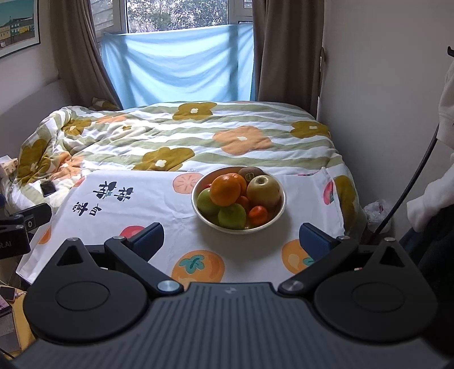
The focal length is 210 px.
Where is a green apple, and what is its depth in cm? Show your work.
Pixel: (232, 217)
Edge pixels: (218, 216), (246, 216)
Size in pixels = 246 - 218 = 28 px
Actual size: about 5.2 cm
Depth = focal length * actual size / size in pixels = 210 * 5.2 / 28 = 39.0 cm
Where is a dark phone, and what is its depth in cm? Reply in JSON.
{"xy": [48, 187], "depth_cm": 77.2}
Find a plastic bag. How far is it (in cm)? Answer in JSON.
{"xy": [377, 210], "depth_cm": 75.0}
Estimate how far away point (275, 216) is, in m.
0.406
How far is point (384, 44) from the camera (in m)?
0.606
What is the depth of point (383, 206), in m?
0.741
